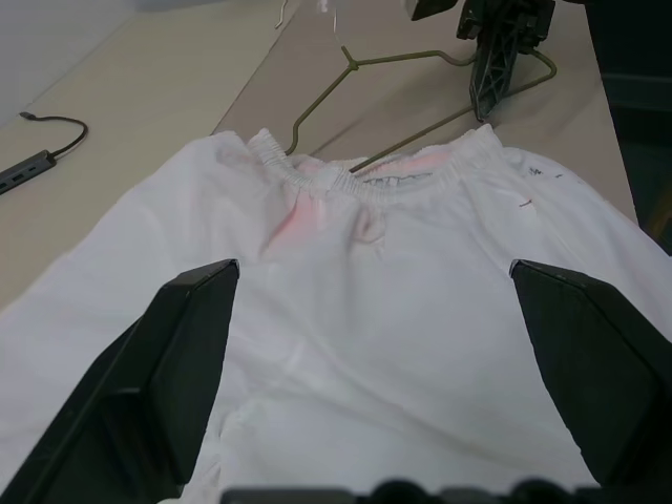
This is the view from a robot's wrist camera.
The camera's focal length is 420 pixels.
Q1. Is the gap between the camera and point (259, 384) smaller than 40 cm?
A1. yes

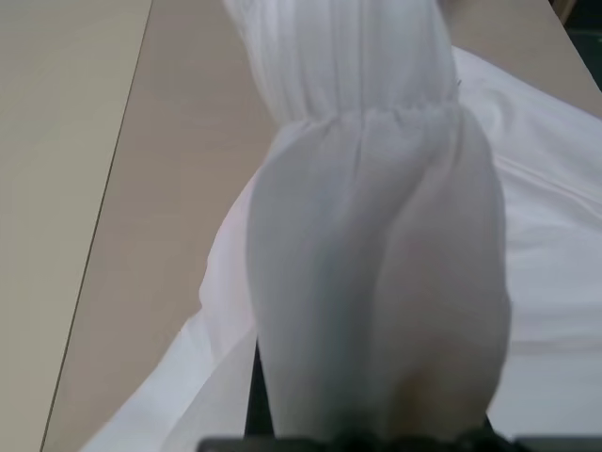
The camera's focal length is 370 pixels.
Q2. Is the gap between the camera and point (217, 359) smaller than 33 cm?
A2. yes

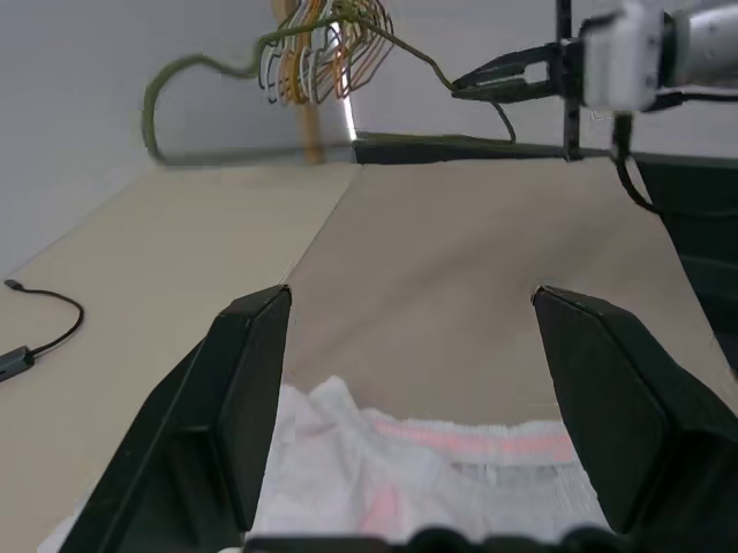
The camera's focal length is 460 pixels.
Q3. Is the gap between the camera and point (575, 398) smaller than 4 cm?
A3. no

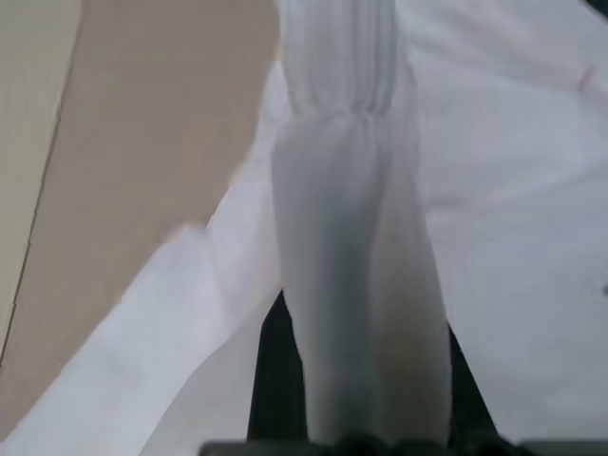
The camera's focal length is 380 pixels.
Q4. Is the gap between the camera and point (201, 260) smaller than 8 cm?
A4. no

